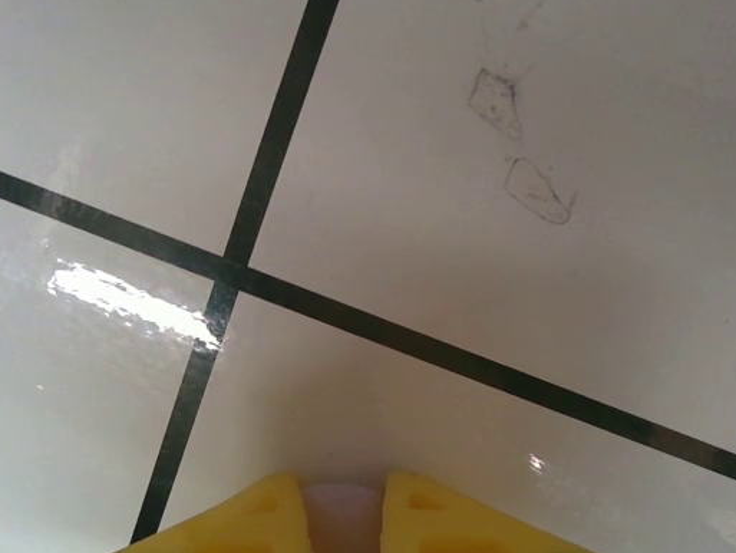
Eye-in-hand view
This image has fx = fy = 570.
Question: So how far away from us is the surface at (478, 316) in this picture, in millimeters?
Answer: Approx. 86 millimeters

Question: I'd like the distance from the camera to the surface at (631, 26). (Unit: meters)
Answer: Approx. 0.08 meters

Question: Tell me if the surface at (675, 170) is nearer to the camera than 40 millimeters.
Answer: No

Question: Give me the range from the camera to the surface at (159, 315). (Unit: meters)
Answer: Approx. 0.09 meters

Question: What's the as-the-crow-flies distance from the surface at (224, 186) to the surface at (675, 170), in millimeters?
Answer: Approx. 63 millimeters

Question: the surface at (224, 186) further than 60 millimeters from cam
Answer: Yes

